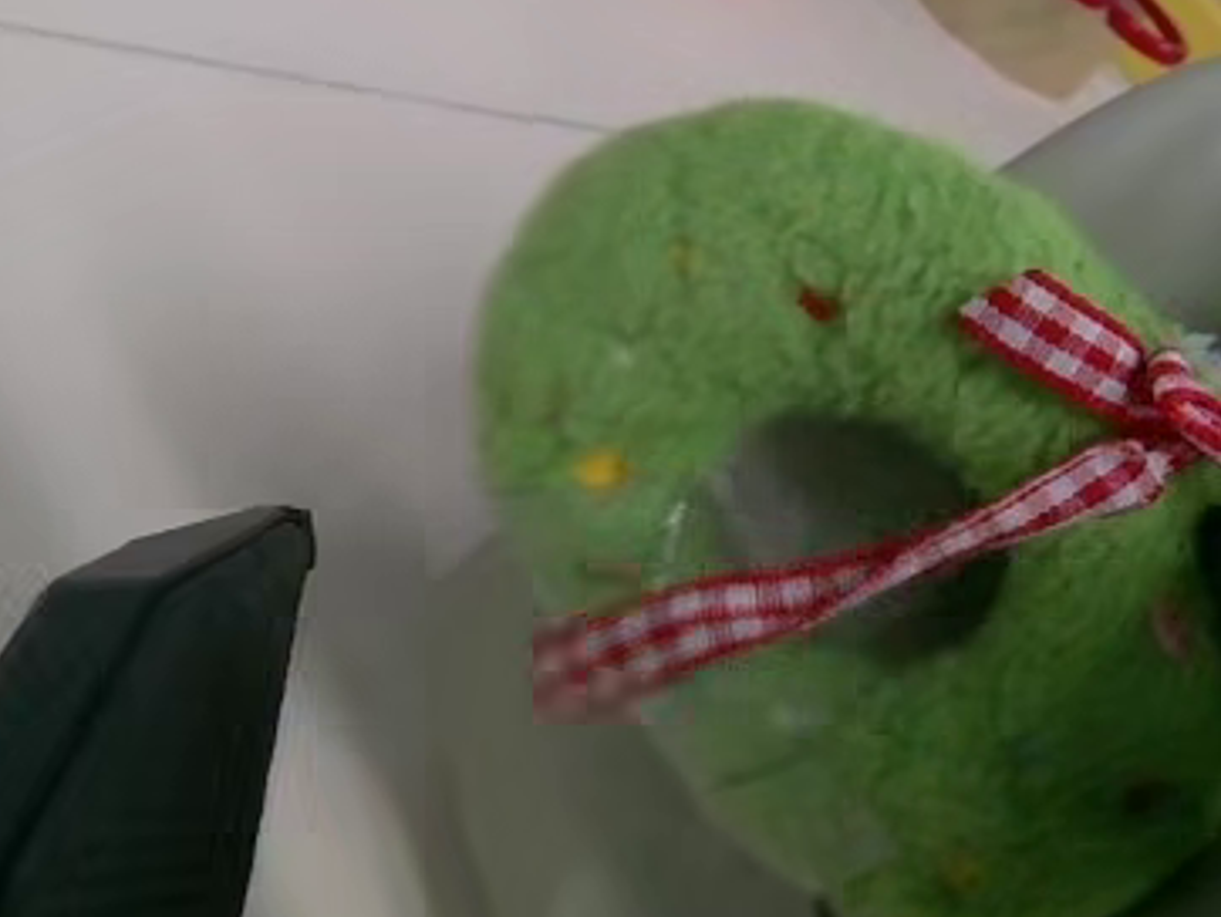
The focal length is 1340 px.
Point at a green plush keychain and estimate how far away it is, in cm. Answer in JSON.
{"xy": [750, 271], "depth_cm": 10.3}
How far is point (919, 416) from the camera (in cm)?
10.3
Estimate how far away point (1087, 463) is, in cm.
9.5
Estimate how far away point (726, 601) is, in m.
0.102
